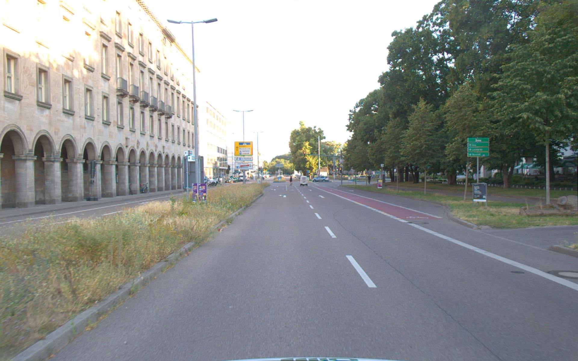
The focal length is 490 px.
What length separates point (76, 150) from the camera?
36740 mm

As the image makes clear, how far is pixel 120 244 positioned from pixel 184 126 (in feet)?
236

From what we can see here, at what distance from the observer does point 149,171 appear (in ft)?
193

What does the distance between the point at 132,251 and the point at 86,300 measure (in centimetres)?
210

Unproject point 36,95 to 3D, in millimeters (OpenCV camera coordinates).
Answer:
(-16375, -4964, 30910)

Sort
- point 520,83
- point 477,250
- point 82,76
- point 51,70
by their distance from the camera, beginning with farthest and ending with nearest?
point 82,76, point 51,70, point 520,83, point 477,250

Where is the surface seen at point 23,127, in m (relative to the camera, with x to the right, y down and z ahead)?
(-16.31, -2.88, 29.34)

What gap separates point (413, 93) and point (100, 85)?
34041mm

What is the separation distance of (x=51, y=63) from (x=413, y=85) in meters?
34.3

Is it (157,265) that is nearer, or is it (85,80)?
(157,265)

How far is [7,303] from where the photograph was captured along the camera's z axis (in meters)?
5.15

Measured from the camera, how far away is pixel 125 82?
154 feet

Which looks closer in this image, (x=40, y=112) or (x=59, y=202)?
(x=40, y=112)

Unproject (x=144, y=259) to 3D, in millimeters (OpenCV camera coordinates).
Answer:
(-2236, 1170, 7301)

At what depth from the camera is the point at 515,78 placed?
20.6m

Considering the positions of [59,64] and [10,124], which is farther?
[59,64]

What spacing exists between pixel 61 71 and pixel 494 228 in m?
30.8

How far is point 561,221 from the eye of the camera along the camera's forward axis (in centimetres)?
1645

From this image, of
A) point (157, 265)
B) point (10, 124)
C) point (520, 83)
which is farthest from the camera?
point (10, 124)

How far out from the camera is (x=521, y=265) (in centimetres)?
906

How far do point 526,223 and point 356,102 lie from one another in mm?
64364

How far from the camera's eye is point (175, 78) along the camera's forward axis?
230 ft

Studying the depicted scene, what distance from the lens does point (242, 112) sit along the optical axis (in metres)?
54.9
